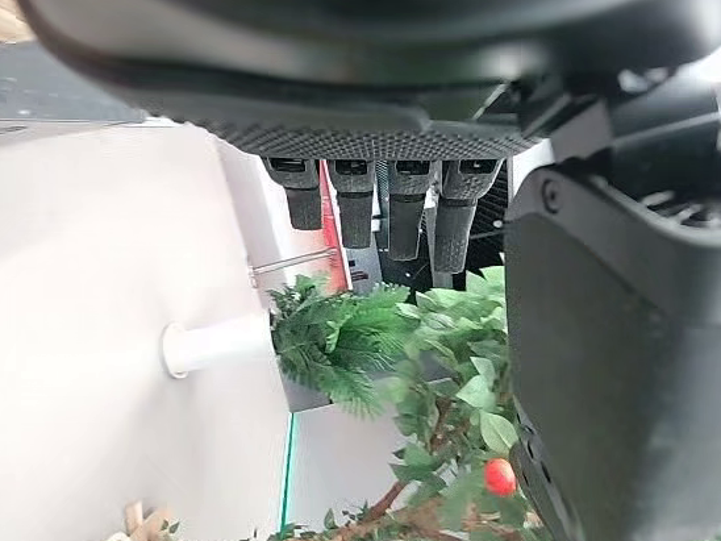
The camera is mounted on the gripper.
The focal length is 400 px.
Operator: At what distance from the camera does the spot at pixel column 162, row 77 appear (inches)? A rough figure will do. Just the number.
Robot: 2
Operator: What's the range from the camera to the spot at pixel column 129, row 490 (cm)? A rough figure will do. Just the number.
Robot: 129
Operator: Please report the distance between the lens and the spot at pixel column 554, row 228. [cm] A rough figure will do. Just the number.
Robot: 6
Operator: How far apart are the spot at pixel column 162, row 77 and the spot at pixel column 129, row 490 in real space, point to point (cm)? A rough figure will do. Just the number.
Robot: 160
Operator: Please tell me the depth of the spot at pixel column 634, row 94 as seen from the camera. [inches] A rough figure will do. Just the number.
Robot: 2
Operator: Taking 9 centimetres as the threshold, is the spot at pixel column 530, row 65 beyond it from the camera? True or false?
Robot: false
